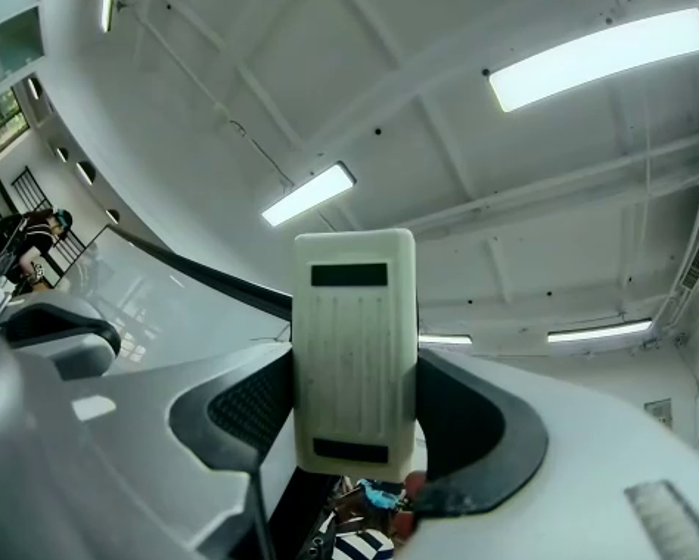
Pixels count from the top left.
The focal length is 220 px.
1. By what amount is the spot at (170,246) deeper than the spot at (401,408)? A rough figure will do. Write numbers in words.
Two hundred forty-seven centimetres
2. How far would I have to move to get from the spot at (353,193) to the spot at (379,108) in a straight line? A rough figure will do. Write numbers in words.
One hundred eight centimetres
3. Which would the camera see as farther away: the spot at (379,108) or the spot at (198,114)?
The spot at (198,114)
4. I'd like the distance from the camera to the spot at (353,193). A rough figure will do. Write numbers in words.
Two hundred fifty-three centimetres
5. Give the depth of the spot at (289,128) relative to the camera. A rough figure will do. Write numbers in words.
Two hundred fifteen centimetres
